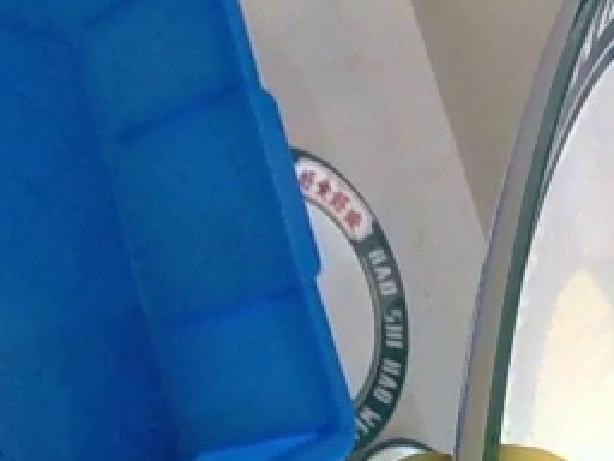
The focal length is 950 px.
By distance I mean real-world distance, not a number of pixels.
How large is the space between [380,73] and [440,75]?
17.5 cm

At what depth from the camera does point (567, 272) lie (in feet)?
0.48

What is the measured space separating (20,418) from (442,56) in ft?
1.87

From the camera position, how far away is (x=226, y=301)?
0.44 m

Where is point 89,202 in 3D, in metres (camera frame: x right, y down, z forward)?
(-0.100, -0.014, 0.462)

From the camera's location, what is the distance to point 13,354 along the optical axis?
1.349ft

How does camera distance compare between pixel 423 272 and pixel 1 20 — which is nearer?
pixel 1 20

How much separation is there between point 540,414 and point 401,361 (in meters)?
0.46

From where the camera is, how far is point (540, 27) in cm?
81.2

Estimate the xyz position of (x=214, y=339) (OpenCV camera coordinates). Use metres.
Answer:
(-0.041, 0.049, 0.448)

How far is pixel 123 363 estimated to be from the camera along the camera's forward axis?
0.45m

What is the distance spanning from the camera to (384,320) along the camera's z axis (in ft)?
2.00

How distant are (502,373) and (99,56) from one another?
1.352 feet

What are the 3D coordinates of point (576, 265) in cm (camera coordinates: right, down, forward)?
(4.4, 0.6, 14.9)

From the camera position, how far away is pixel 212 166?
17.38 inches

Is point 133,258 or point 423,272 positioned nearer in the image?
point 133,258

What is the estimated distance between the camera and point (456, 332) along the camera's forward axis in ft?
2.29

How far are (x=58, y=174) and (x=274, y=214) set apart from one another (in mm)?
104

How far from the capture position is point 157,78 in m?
0.45

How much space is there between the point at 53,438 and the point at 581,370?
30.7 centimetres

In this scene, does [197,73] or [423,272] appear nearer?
[197,73]
